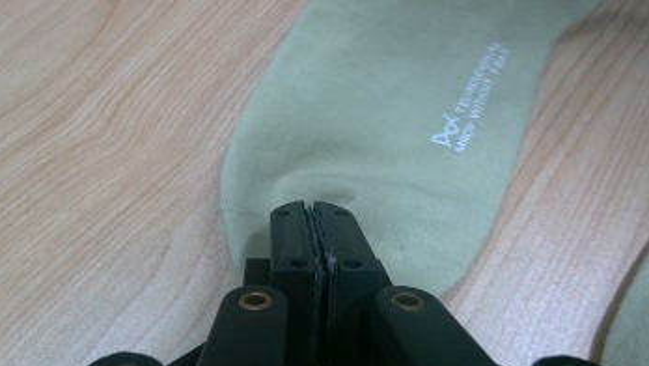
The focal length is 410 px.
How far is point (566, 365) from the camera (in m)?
0.058
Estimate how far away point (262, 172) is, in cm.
10.8
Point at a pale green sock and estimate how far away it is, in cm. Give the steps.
Location: (381, 127)
Opposite edges: (271, 67), (510, 177)
Size in pixels = √((510 − 271)² + (177 − 67)²) = 263 px
Real size ≈ 7.9 cm
Depth = focal length × real size ÷ size in pixels = 410 × 7.9 ÷ 263 = 12.3 cm
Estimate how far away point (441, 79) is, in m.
0.121
